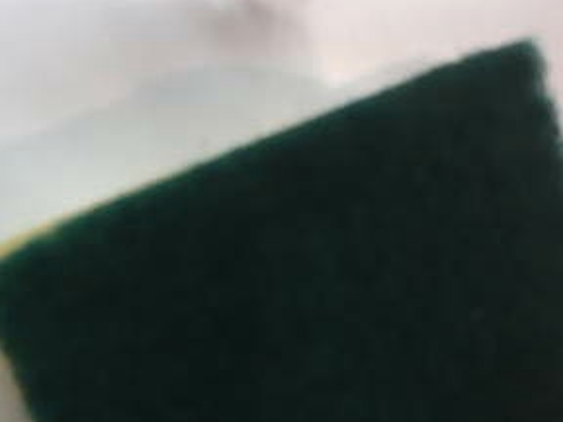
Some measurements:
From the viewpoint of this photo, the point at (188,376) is 10.0 centimetres away.
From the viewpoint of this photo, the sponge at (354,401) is 10.7 centimetres away.
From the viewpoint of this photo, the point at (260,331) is 10.4 centimetres away.
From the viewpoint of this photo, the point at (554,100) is 14.6 centimetres away.
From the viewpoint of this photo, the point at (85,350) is 9.8 centimetres away.
